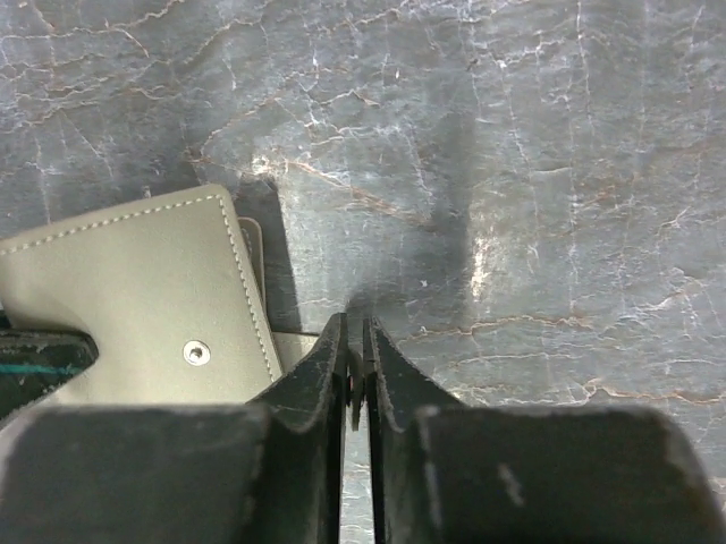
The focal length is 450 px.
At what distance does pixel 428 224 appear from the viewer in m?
0.146

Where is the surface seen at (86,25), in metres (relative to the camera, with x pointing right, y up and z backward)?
(-0.090, 0.082, -0.145)

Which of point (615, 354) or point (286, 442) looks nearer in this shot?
point (286, 442)

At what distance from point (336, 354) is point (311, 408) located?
0.032 metres

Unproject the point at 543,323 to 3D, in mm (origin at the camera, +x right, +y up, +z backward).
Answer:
(61, -17, -149)

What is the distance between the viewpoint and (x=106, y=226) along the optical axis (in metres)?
0.127

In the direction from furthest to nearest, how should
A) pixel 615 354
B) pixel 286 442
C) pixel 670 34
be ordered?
pixel 615 354 → pixel 670 34 → pixel 286 442

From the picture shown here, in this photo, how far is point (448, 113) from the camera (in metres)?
0.137

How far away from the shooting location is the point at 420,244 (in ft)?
0.485

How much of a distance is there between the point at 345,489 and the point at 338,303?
89 mm

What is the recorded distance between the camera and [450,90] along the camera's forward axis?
13.5 centimetres

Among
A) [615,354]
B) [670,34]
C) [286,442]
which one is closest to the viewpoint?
[286,442]

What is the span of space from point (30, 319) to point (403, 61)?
0.139 metres

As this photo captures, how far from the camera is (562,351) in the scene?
0.150m

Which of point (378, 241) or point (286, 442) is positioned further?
point (378, 241)

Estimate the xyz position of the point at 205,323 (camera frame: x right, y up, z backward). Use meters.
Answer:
(-0.050, -0.016, -0.143)

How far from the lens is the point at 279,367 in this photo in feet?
0.508

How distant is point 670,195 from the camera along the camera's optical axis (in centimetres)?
13.4

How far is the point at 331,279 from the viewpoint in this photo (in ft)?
0.507

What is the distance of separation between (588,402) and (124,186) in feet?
0.589

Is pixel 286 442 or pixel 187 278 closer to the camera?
pixel 286 442

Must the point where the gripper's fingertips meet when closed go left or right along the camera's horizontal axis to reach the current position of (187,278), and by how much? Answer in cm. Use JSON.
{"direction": "left", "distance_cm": 5.1}

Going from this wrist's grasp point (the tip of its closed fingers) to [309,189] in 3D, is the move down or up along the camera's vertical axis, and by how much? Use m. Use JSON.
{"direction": "up", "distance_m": 0.046}

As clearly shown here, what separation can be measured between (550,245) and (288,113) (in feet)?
0.310

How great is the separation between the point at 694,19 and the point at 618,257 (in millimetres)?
69

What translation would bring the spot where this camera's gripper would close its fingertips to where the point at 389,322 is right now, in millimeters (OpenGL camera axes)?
(12, 1, -6)

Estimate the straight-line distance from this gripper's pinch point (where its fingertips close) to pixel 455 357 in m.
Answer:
0.038
